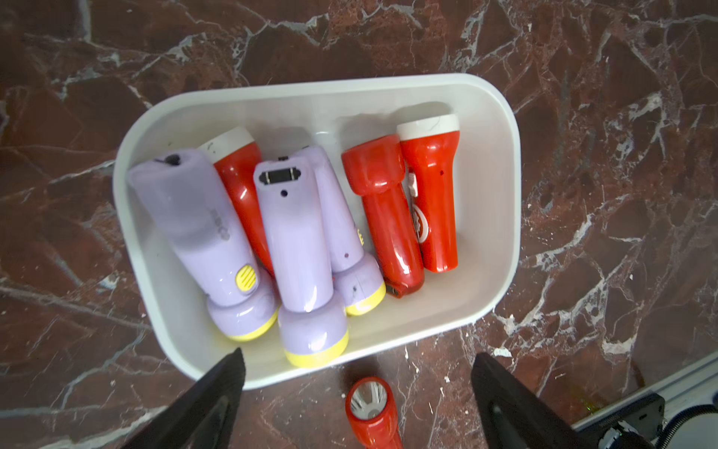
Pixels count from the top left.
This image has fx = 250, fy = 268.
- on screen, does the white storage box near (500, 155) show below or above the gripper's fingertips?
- above
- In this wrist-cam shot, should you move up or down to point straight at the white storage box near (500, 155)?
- up
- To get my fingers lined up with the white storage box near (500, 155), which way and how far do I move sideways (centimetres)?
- right by 10.6 cm
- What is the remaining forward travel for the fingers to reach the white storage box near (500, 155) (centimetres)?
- about 12.4 cm
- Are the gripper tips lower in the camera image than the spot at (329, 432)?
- no
